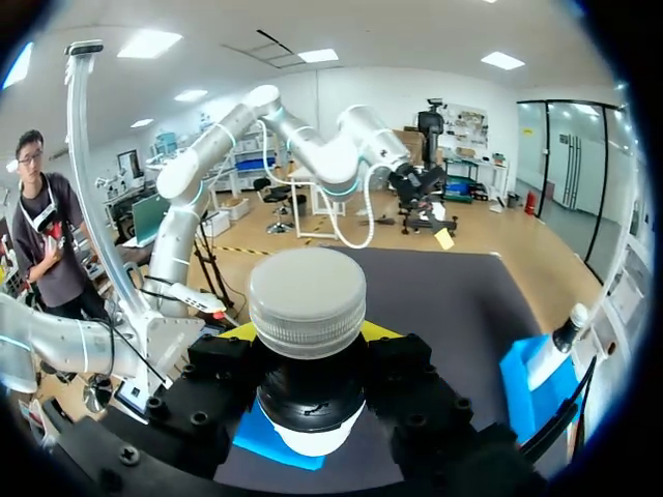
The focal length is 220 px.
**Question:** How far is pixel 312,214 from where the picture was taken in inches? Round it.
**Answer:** 121 inches

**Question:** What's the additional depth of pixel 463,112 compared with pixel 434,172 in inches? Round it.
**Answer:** 104 inches

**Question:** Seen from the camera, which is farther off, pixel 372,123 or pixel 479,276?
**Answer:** pixel 479,276

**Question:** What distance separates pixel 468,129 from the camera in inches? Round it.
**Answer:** 124 inches

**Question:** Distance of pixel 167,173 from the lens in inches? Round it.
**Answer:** 18 inches

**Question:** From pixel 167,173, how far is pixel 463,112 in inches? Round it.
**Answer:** 187 inches

